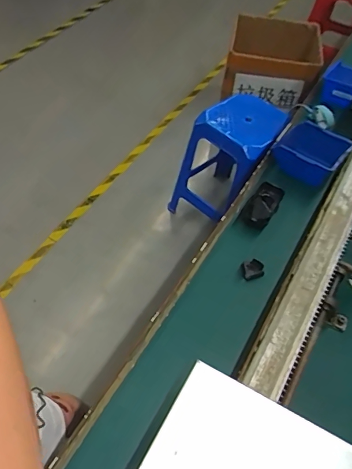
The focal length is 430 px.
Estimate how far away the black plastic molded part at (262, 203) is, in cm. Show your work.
Edge pixels: (276, 186), (248, 226)
Actual size ≈ 9.8 cm
Size in the image = √((276 - 248)² + (226 - 186)²) = 49 px
Distance from the camera = focal length × actual size / size in the image = 430 × 9.8 / 49 = 86.0 cm
